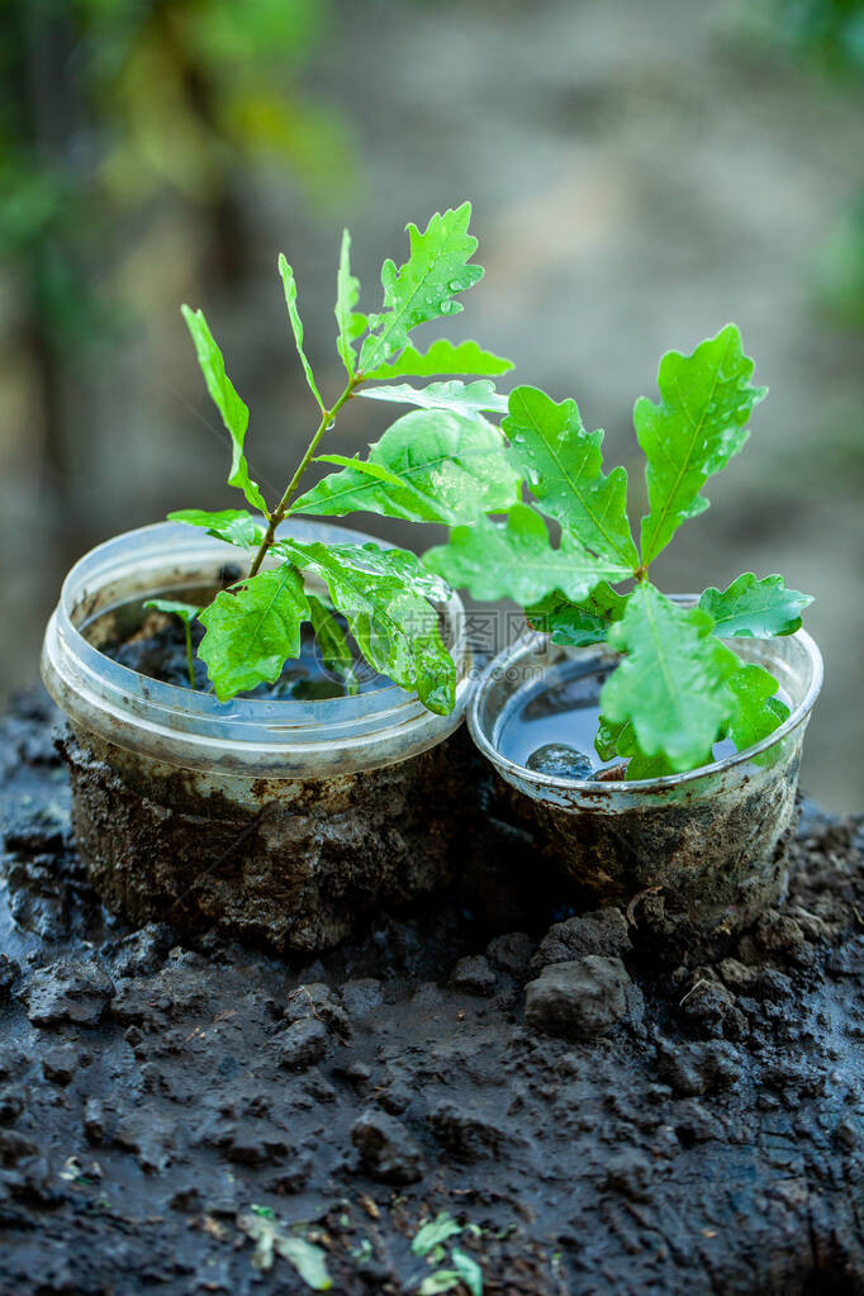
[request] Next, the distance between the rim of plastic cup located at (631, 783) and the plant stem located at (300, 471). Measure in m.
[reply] 0.116
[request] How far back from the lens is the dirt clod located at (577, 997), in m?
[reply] 0.463
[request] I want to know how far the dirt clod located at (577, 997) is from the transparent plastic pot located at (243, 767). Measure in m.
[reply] 0.105
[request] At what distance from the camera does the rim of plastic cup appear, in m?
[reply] 0.470
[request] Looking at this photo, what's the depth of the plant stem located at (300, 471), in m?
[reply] 0.470
